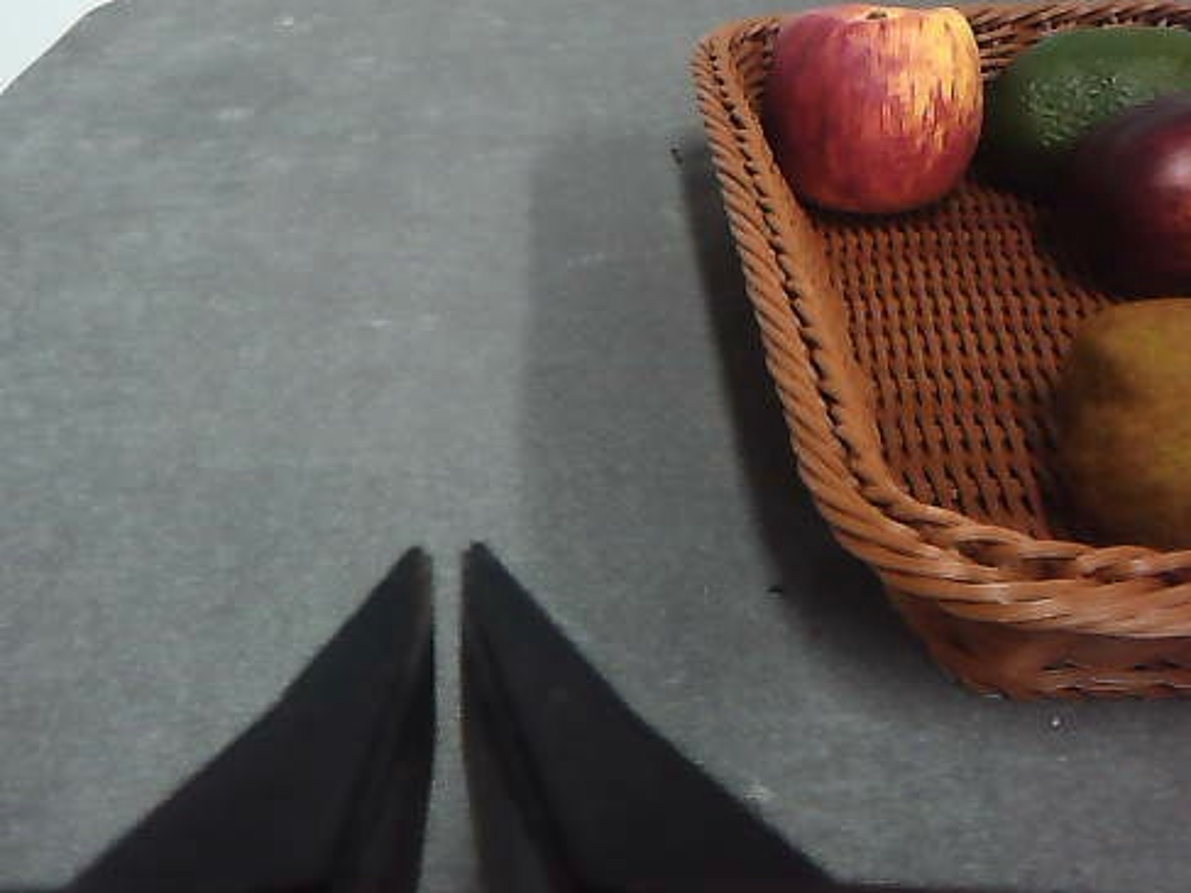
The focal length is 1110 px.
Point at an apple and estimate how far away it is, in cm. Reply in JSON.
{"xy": [874, 108], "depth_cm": 35.4}
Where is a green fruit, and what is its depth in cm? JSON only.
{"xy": [1074, 79], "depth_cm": 36.6}
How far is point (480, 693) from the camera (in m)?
0.10
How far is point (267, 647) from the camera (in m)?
0.27
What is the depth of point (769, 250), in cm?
28.4
